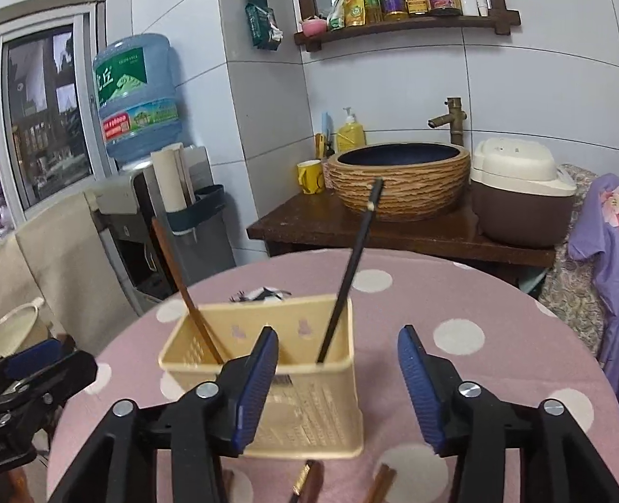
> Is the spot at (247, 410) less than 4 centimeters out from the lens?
Nope.
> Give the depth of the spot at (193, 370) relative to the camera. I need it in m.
0.183
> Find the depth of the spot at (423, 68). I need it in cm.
79.4
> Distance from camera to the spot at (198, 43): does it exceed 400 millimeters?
Yep.
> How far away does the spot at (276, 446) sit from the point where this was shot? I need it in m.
0.242
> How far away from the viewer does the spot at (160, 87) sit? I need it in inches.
27.6
